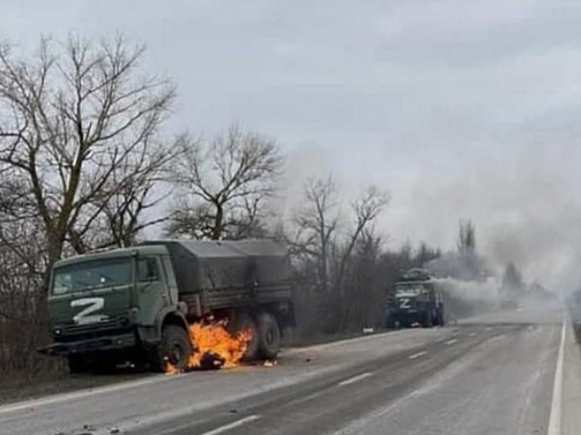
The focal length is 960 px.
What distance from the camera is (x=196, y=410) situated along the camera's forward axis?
13.8 m

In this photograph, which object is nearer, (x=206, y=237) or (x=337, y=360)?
(x=337, y=360)

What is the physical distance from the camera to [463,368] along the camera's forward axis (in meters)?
23.1

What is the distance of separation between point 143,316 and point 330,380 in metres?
4.49

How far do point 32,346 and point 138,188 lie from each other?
13.2m

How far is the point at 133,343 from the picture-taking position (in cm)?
2099

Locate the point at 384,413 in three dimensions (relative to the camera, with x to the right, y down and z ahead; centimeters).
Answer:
(133, 280, 1370)

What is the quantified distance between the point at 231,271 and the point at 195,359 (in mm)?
3226

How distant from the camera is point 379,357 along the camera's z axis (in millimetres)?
27950

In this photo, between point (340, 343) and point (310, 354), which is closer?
point (310, 354)

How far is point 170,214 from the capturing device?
4620 cm

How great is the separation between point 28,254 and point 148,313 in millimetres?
9418

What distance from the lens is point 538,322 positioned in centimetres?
6490

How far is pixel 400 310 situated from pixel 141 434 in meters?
48.3

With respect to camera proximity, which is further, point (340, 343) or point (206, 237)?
point (206, 237)

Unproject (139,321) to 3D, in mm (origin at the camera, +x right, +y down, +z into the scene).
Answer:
(-3296, 2265, 21054)

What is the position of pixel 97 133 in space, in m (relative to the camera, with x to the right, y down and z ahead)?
(-7.42, -3.25, 37.09)

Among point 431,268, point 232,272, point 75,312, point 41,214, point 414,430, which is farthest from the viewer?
point 431,268

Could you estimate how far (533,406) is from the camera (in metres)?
14.7

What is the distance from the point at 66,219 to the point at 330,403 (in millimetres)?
21748

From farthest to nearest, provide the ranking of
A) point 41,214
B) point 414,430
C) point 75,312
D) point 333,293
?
point 333,293 > point 41,214 > point 75,312 > point 414,430

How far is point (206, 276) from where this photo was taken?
2415 cm

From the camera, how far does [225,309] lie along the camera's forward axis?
25298 millimetres
